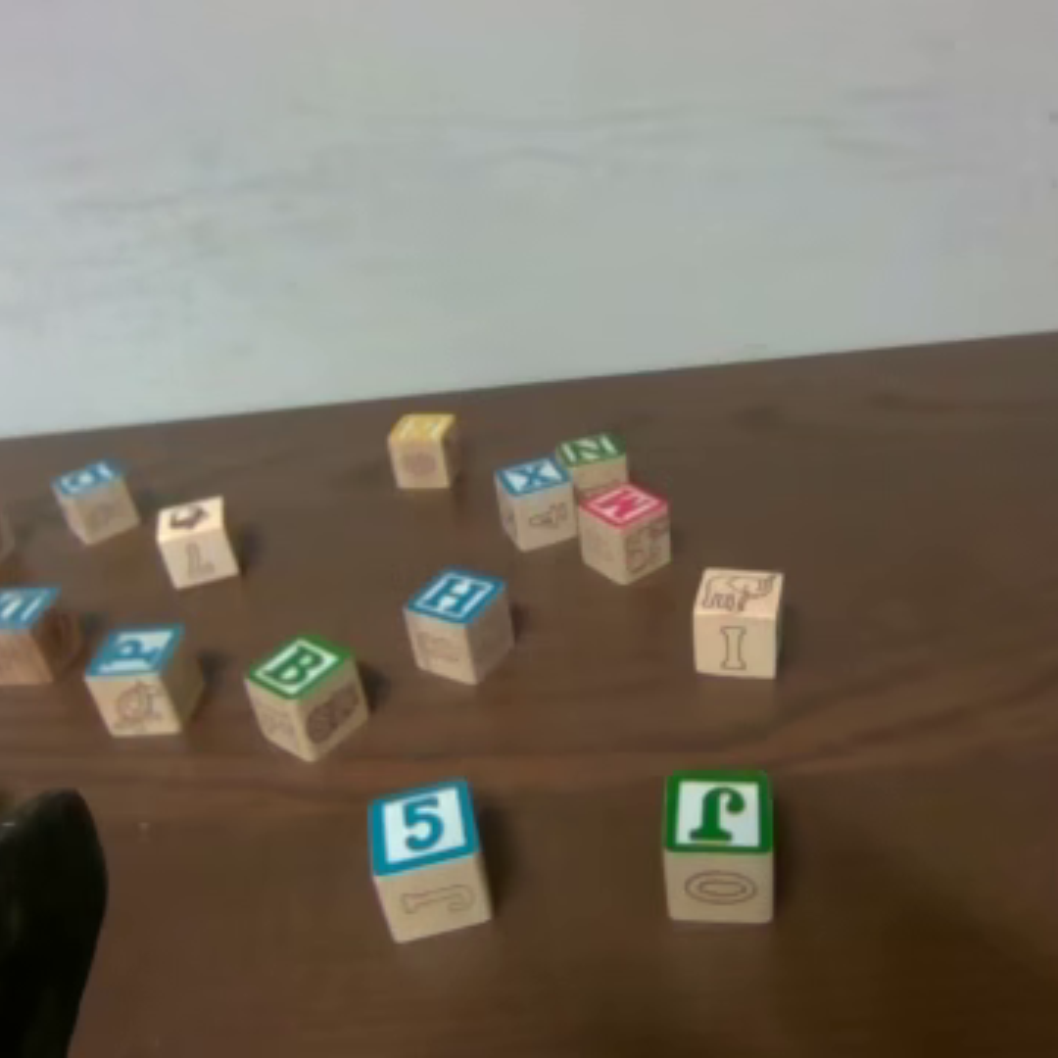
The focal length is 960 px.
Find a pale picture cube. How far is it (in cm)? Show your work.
Location: (301, 680)
Edges: (284, 647), (334, 747)
Span in the image = sqrt((334 - 284)^2 + (747 - 647)^2) = 112 px
True span ≈ 4.1 cm
Distance from the camera = focal length * true span / span in the image = 960 * 4.1 / 112 = 35.1 cm
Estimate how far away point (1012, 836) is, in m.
0.288
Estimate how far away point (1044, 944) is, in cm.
25.6
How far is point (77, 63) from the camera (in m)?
0.527
